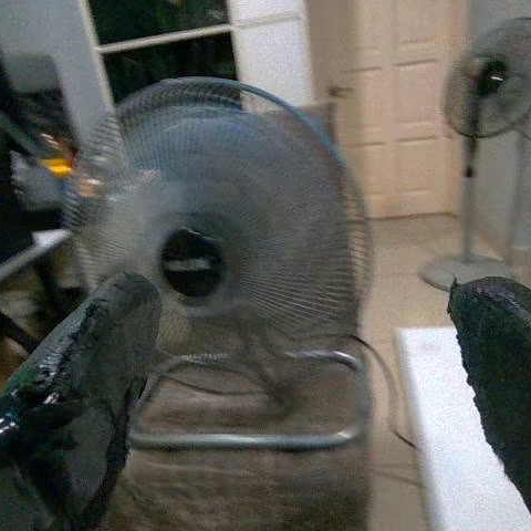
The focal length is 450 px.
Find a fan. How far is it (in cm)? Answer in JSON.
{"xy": [207, 190], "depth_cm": 52.6}
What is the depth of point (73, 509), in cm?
6.5
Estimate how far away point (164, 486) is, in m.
0.61
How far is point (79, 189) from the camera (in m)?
0.59
